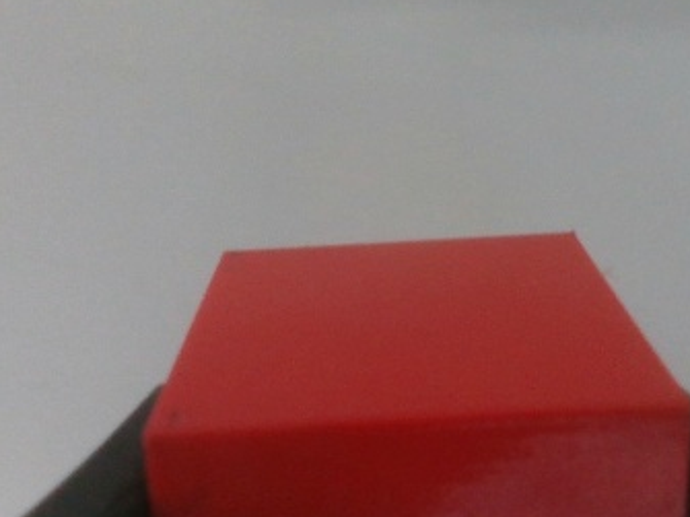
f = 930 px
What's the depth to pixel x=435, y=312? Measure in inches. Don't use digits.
five inches
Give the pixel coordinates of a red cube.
x=415, y=400
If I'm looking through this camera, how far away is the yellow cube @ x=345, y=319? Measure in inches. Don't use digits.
not found
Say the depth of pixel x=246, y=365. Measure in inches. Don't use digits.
four inches
